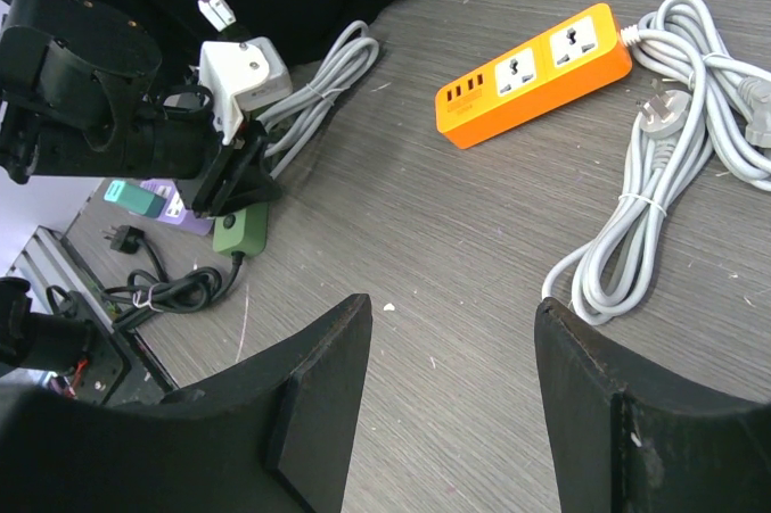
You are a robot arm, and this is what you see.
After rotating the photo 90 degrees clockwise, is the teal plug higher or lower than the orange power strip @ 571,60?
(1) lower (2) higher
2
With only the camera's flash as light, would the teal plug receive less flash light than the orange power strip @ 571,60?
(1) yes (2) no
1
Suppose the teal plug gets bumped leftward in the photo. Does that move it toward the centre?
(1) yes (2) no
2
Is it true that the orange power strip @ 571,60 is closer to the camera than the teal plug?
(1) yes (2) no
1
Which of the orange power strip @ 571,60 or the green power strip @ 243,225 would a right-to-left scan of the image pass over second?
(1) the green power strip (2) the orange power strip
1
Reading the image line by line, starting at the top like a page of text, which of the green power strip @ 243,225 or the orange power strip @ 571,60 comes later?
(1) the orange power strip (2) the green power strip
2
